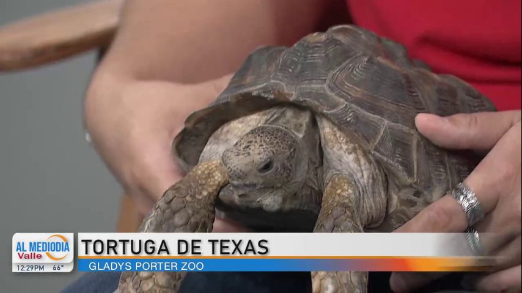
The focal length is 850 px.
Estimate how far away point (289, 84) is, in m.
0.45
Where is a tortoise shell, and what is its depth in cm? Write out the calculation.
Position in the image: (349, 101)
Opposite edges: (229, 83), (493, 108)
Apparent size = √((493 − 229)² + (108 − 83)²) = 265 px
Actual size ≈ 14.1 cm
Distance = focal length × actual size / apparent size = 850 × 14.1 / 265 = 45.2 cm
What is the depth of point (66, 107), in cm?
61.9
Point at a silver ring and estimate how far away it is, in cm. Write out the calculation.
Position in the image: (468, 203)
Opposite edges: (458, 184), (478, 221)
Apparent size = √((478 − 458)² + (221 − 184)²) = 42 px
Actual size ≈ 2.1 cm
Distance = focal length × actual size / apparent size = 850 × 2.1 / 42 = 42.5 cm
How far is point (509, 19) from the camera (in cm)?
45.8
